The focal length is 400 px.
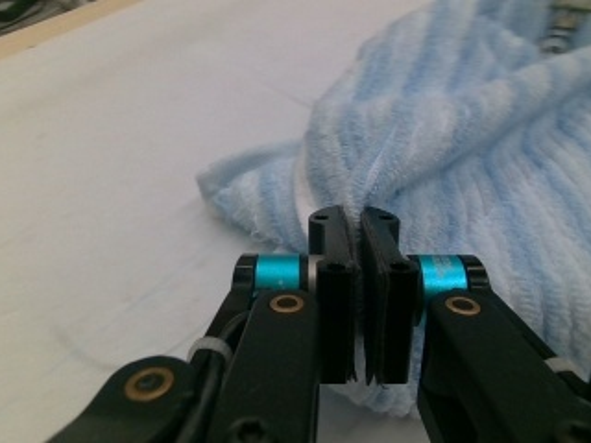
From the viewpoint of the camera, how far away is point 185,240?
6.33 inches

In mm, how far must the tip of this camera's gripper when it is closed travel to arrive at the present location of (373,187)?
32

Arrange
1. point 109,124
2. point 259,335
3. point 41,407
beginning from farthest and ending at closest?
point 109,124, point 41,407, point 259,335

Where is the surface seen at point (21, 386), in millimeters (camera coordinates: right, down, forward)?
(-87, 52, 129)

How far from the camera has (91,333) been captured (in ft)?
0.46

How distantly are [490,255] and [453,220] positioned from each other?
0.02 metres

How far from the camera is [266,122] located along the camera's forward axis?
203mm

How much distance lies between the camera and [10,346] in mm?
138

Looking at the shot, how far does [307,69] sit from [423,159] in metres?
0.11

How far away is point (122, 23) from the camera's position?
276 millimetres

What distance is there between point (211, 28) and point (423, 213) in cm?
20.4

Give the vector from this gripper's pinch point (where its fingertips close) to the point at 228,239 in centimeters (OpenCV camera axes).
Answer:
(-4.0, -0.1, 4.7)

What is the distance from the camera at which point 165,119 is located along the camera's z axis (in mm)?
209

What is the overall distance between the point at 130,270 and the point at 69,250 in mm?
29

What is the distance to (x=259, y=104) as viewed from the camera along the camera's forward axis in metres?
0.21

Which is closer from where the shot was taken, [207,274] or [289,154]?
[207,274]

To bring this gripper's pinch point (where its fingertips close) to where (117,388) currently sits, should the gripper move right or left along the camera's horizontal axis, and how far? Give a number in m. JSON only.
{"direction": "left", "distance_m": 0.038}

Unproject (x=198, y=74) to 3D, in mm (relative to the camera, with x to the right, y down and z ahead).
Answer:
(-55, -85, 232)

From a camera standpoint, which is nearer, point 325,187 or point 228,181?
point 325,187

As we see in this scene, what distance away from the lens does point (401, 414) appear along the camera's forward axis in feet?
0.32

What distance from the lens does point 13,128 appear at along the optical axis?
0.21 m

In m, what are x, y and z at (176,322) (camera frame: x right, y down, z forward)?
(-0.041, 0.035, 0.140)

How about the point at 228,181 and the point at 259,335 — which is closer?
the point at 259,335

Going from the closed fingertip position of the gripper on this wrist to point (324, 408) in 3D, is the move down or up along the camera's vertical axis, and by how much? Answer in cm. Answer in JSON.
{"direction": "down", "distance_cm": 4.9}

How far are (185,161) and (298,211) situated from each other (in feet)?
0.24

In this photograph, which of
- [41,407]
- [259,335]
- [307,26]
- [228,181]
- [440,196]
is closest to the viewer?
[259,335]

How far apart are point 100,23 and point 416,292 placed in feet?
0.97
